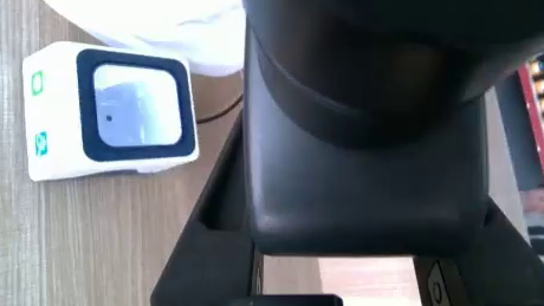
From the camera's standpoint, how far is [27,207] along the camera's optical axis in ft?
0.988

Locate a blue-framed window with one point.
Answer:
(111, 112)

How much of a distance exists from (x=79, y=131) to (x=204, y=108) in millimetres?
189

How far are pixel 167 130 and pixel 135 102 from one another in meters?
0.035

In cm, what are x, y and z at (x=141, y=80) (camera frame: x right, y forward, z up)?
(-10.5, 31.6, 5.9)

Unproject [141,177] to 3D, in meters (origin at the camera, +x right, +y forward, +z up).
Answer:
(-0.124, 0.379, -0.023)

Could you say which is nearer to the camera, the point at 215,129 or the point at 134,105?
the point at 134,105

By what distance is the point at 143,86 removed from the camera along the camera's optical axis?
1.040ft

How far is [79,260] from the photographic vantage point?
1.063 ft

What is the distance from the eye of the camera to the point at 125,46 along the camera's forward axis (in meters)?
0.313

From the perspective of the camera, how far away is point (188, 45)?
0.349 metres

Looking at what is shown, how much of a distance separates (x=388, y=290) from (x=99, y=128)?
33.6 cm

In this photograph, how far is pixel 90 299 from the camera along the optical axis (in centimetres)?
32.6

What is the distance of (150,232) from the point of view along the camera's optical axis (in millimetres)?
378

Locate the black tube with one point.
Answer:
(367,72)

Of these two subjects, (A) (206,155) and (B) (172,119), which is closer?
(B) (172,119)

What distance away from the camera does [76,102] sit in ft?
0.906

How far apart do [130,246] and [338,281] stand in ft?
0.794

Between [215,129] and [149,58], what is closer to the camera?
[149,58]
